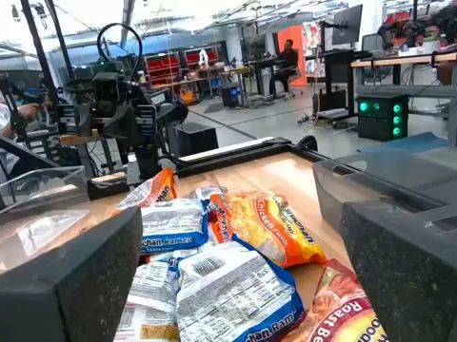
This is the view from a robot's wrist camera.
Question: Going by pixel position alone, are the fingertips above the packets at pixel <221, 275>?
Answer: yes

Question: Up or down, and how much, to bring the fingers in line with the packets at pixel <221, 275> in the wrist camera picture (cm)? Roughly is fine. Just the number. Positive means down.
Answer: +15

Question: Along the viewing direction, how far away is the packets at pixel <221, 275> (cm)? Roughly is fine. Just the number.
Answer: 31

